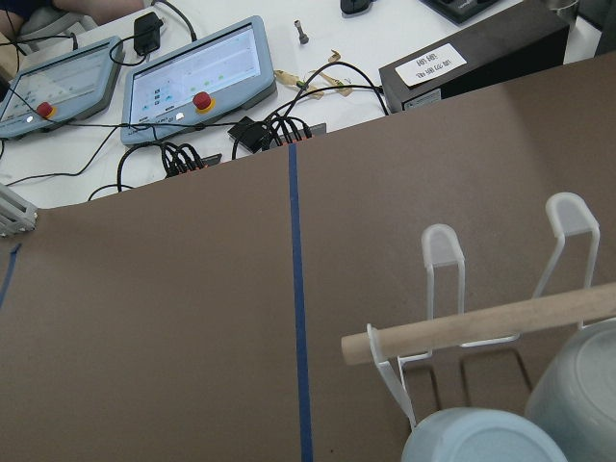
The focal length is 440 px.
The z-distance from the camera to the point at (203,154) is 0.74 m.
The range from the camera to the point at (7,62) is 1.11 m.
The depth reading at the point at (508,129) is 0.46 m.
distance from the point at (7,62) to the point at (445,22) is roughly 1.05 m
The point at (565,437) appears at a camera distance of 0.20 m.
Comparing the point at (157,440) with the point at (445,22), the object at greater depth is the point at (445,22).
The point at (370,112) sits 0.67 m from the camera.
